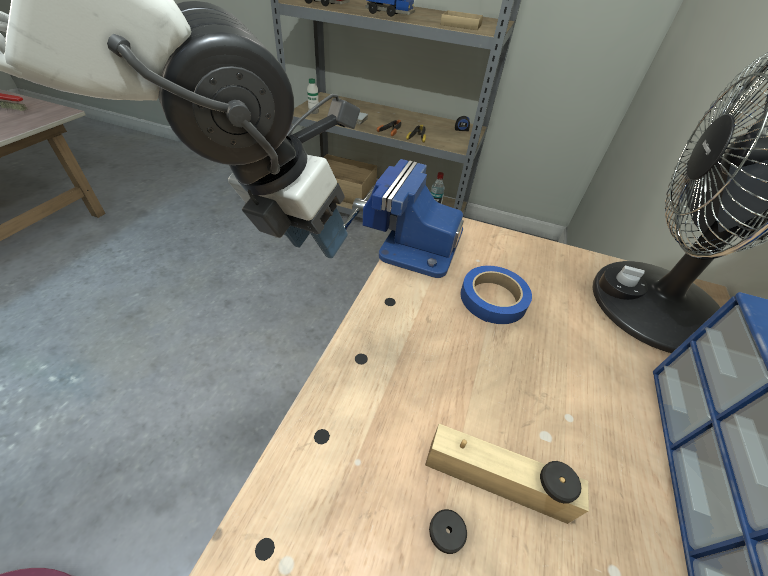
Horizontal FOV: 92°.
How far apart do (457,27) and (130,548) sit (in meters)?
2.087

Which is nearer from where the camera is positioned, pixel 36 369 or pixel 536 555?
pixel 536 555

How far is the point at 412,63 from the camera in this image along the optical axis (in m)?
1.915

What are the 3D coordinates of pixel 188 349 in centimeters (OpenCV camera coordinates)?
(-81.3, 25.6, 153.9)

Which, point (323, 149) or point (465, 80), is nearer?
point (465, 80)

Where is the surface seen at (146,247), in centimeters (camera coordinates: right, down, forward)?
(-125.9, -21.5, 196.2)

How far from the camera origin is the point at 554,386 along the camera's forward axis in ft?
1.691

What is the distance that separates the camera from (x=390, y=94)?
80.97 inches

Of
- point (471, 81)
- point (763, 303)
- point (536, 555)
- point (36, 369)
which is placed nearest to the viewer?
point (536, 555)

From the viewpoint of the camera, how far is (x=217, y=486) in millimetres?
1188

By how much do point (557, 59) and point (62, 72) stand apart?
78.71 inches

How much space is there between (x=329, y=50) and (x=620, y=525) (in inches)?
90.94

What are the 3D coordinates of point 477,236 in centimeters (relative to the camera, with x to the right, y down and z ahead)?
(18.9, -10.4, 75.0)

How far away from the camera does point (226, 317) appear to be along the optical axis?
167.0cm

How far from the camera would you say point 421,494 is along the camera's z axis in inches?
16.04

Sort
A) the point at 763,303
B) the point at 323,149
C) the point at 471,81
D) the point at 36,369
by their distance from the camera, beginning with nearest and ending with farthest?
the point at 763,303, the point at 36,369, the point at 471,81, the point at 323,149

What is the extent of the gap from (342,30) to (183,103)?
2084 millimetres

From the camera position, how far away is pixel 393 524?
38.5cm

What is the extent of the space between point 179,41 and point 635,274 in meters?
0.676

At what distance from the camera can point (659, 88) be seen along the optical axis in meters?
1.390

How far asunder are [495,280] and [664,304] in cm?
26.4

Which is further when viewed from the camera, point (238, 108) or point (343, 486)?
point (343, 486)

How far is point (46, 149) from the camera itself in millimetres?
2608
